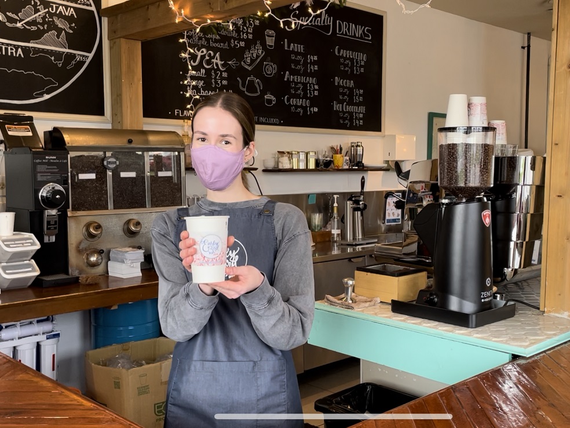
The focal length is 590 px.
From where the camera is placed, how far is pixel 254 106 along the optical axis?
472 cm

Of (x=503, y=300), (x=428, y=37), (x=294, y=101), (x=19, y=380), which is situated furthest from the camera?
(x=428, y=37)

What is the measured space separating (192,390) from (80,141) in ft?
7.19

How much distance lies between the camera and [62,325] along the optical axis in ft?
12.2

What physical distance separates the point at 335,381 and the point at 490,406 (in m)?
3.11

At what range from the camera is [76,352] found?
379cm

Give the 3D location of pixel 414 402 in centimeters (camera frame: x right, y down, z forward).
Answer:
(31, 45, 140)

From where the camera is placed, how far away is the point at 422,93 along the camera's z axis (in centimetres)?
609

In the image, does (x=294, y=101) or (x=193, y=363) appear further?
(x=294, y=101)

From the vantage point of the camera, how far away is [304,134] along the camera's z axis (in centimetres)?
511

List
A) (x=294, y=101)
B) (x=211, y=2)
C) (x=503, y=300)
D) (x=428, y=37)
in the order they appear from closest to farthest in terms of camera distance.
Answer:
(x=503, y=300) → (x=211, y=2) → (x=294, y=101) → (x=428, y=37)

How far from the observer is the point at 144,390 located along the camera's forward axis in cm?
311

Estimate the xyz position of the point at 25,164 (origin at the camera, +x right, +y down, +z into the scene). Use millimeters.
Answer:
(-1387, -262, 3219)

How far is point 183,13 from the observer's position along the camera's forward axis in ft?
11.2

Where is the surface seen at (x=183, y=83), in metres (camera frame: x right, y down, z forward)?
(-0.73, -0.94, 4.30)

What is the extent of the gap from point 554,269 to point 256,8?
6.61 feet

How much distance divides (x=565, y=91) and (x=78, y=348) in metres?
3.16

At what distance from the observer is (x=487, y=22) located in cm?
664

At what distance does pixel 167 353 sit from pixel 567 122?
2518 millimetres

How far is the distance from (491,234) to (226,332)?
105cm

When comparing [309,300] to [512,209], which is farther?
[512,209]

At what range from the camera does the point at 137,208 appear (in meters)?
3.61

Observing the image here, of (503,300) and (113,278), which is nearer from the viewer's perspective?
(503,300)
